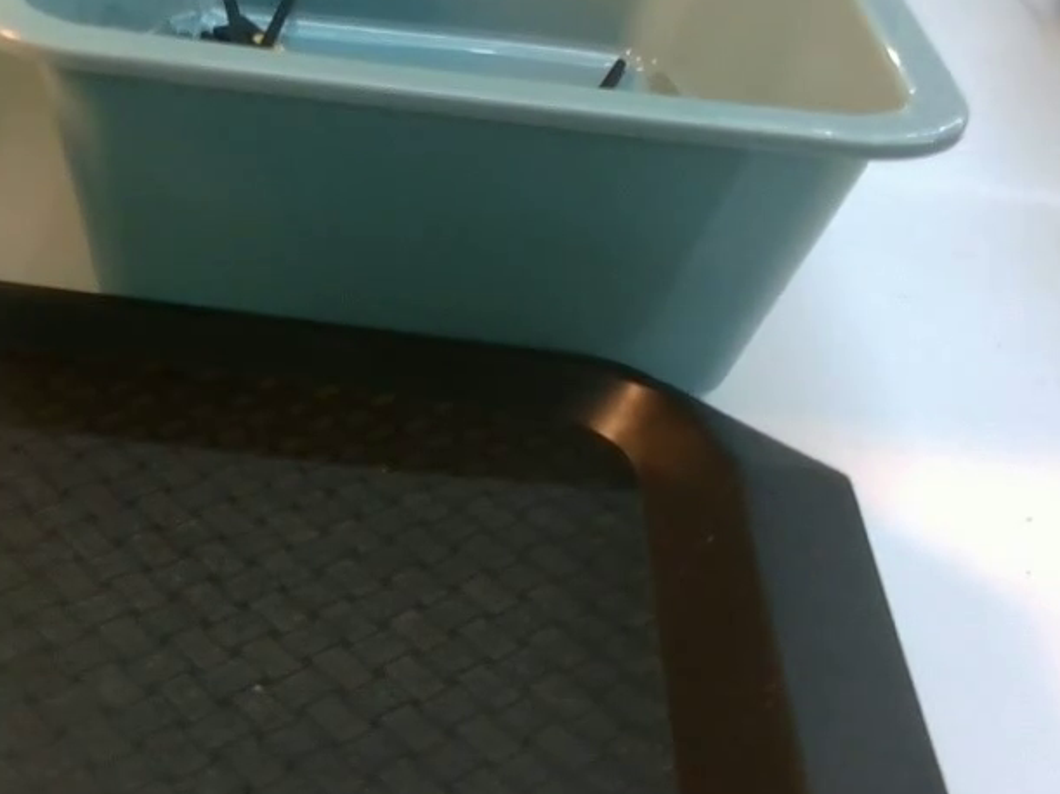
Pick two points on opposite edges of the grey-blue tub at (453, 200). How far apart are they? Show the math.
Real span: about 19.6 cm
Edges: (66, 149), (939, 149)
Span in the image = 939 - 66 = 873 px
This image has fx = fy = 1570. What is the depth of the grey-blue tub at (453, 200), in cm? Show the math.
Depth = focal length * real span / span in the image = 1570 * 19.6 / 873 = 35.2 cm
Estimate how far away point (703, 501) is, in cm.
36.2
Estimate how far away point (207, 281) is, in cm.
40.2
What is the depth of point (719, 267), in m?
0.378
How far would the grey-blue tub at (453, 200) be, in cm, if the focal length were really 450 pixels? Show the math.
Depth = focal length * real span / span in the image = 450 * 19.6 / 873 = 10.1 cm
